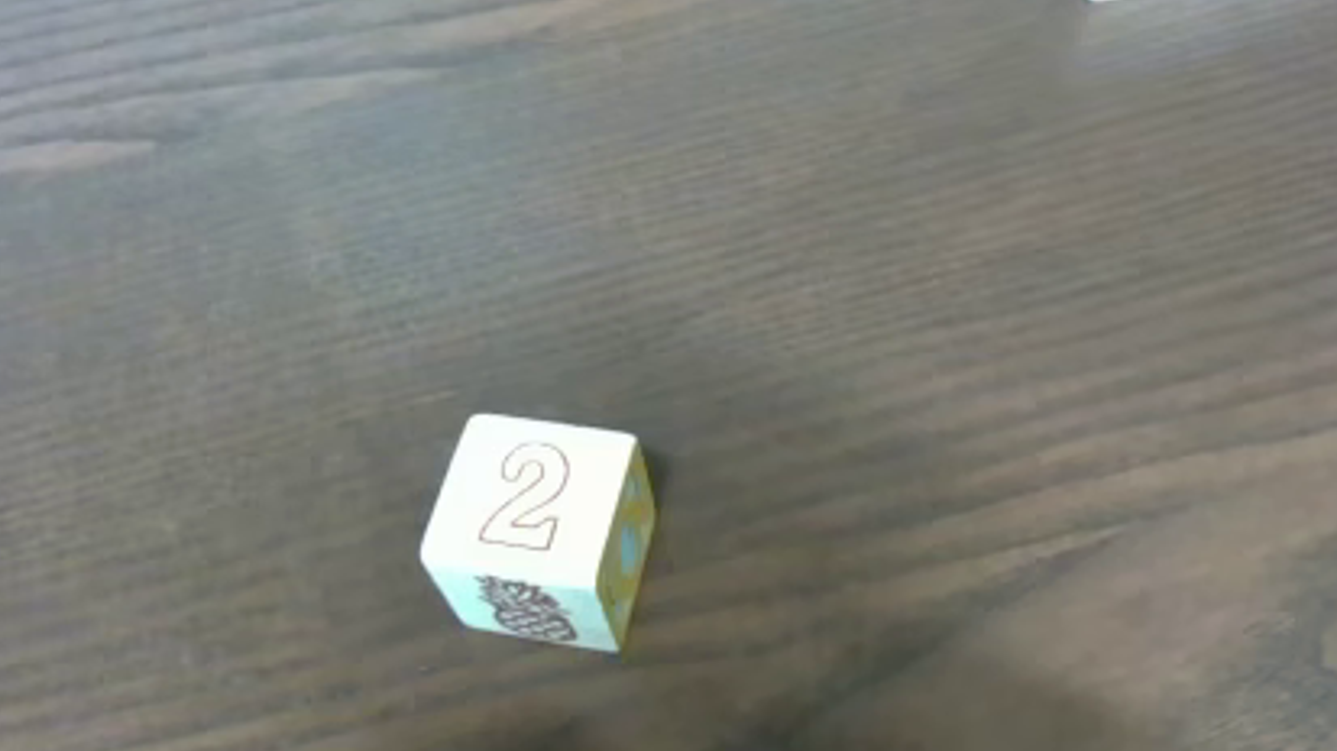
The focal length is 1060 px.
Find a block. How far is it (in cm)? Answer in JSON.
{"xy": [542, 519], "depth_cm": 17.3}
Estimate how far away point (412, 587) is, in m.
0.201
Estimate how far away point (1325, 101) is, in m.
0.249
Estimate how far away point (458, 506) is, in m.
0.175
